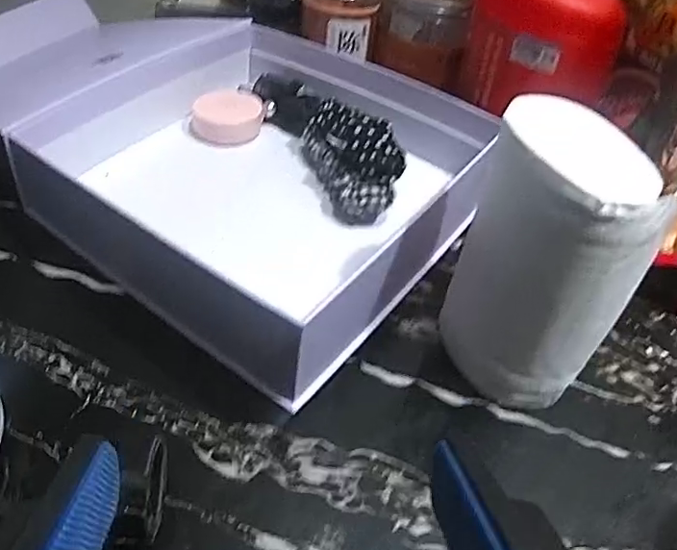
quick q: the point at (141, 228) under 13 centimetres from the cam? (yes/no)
No
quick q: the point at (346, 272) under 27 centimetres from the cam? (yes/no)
No
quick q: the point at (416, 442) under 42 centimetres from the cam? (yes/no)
Yes
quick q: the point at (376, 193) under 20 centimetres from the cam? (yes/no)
No
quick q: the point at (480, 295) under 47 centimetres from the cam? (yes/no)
Yes
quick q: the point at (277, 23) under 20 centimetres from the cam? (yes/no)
No
